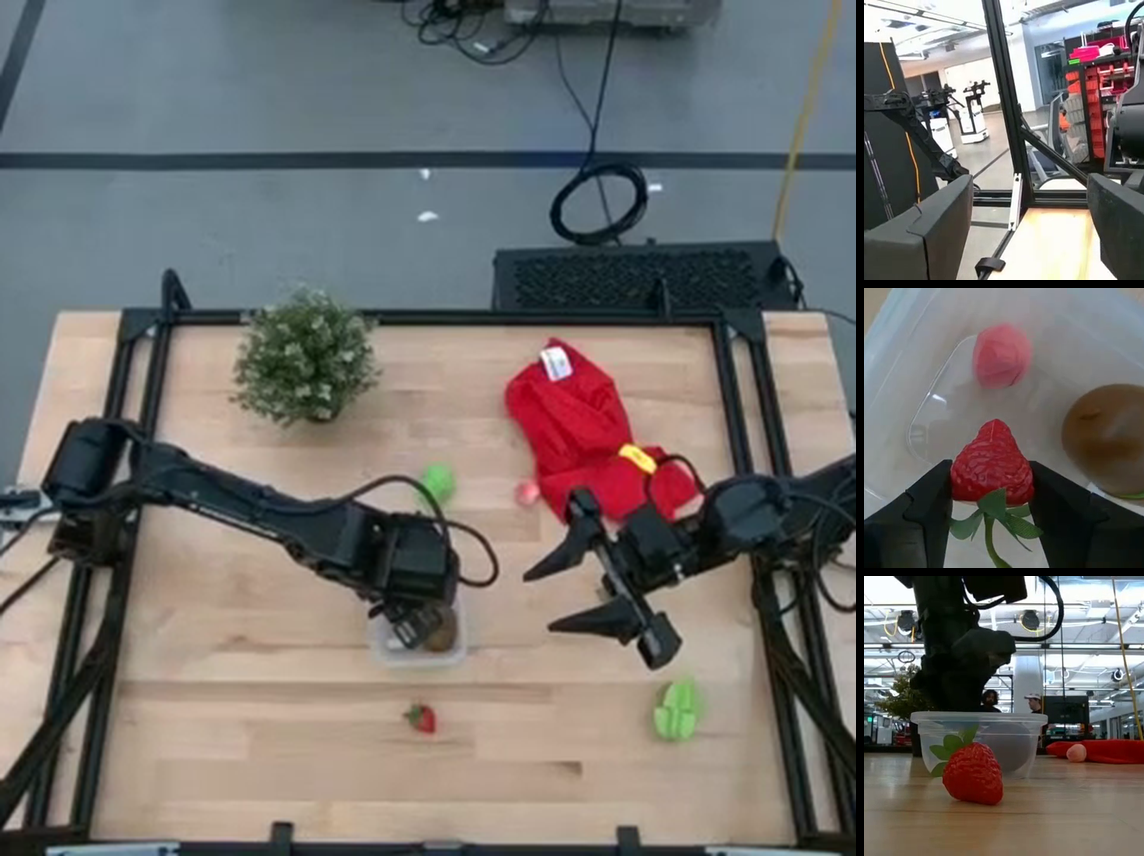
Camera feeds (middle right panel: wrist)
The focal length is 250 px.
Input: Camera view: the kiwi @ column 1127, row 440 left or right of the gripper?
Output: right
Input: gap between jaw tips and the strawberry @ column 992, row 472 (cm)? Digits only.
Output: 2.2
